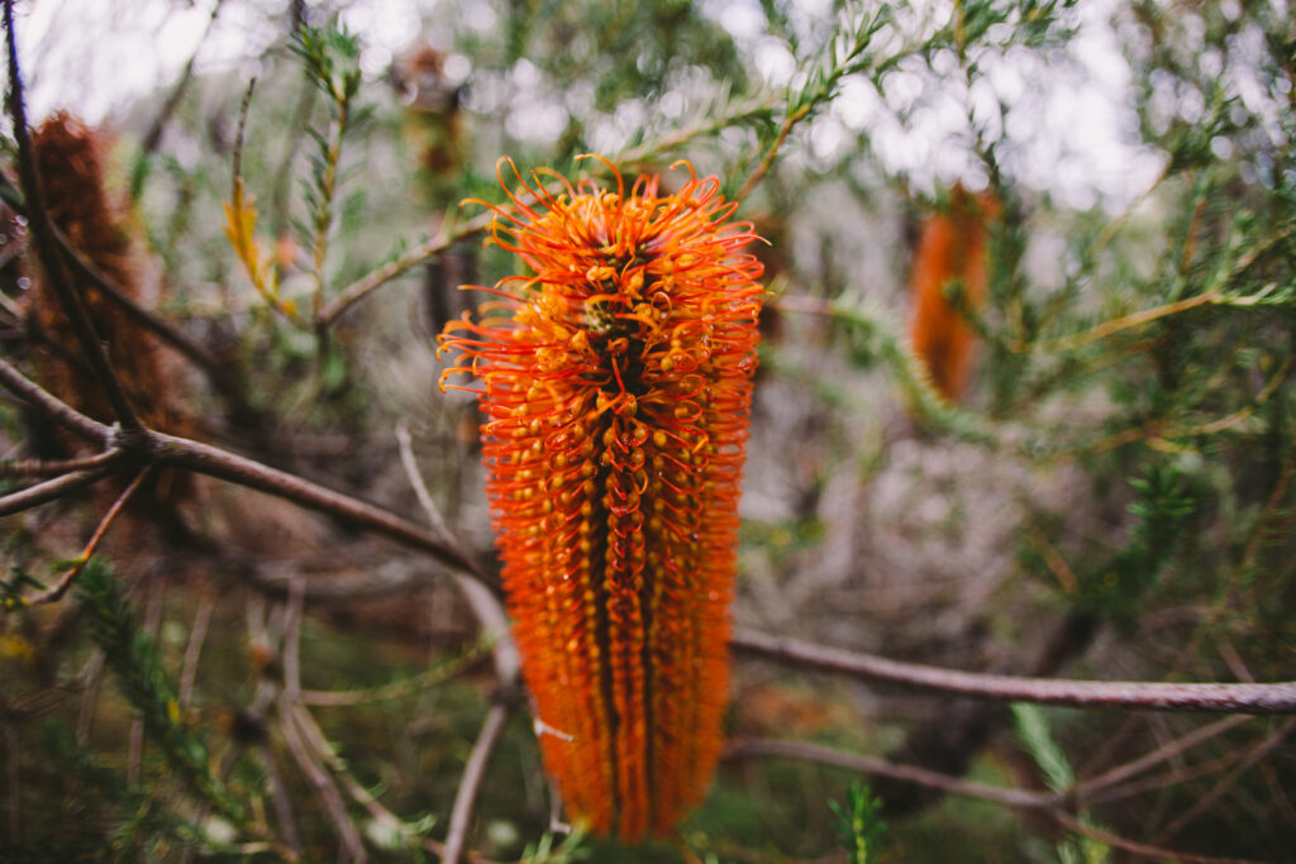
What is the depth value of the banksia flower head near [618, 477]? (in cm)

17.9 centimeters or so.

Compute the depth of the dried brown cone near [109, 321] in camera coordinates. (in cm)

Somewhere near 26.6 centimeters.

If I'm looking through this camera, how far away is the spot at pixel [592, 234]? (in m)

Roughly 0.174 meters.

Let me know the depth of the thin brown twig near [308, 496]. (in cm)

The camera is 19.4 centimeters from the thin brown twig near [308, 496].

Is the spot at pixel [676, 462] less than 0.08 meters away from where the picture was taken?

No.

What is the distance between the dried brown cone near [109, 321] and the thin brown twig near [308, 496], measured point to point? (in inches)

Just about 5.6 inches.

